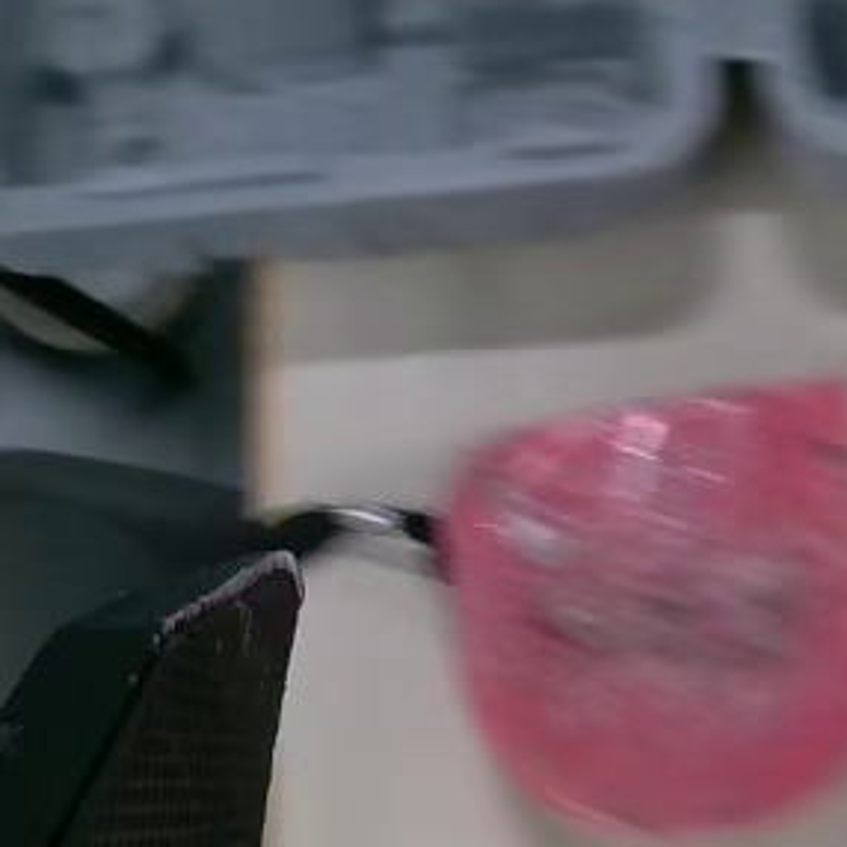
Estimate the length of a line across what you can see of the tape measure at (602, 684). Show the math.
Real size ≈ 5.5 cm
Opposite edges: (557, 419), (628, 830)
Size in the image = √((628 − 557)² + (830 − 419)²) = 417 px
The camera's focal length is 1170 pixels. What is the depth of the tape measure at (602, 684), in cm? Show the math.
Depth = focal length × real size ÷ size in the image = 1170 × 5.5 ÷ 417 = 15.4 cm
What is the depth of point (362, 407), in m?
0.175
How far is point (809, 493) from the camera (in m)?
0.154
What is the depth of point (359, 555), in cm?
16.8
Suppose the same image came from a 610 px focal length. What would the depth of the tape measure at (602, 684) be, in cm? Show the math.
Depth = focal length × real size ÷ size in the image = 610 × 5.5 ÷ 417 = 8.0 cm
